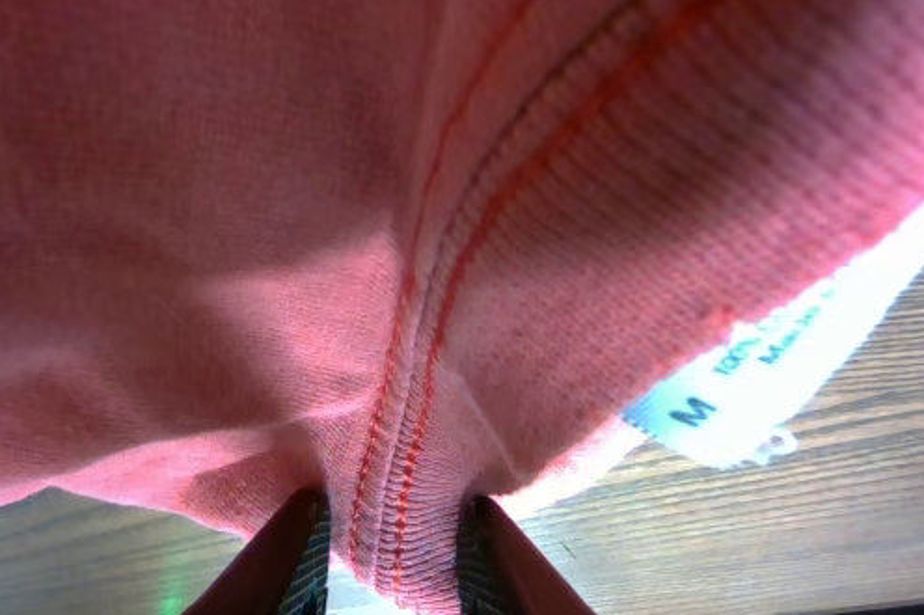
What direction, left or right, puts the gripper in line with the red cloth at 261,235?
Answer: Left
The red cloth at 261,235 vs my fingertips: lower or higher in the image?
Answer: Higher
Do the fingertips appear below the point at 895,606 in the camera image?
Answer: No
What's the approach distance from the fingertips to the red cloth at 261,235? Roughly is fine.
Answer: 2 cm
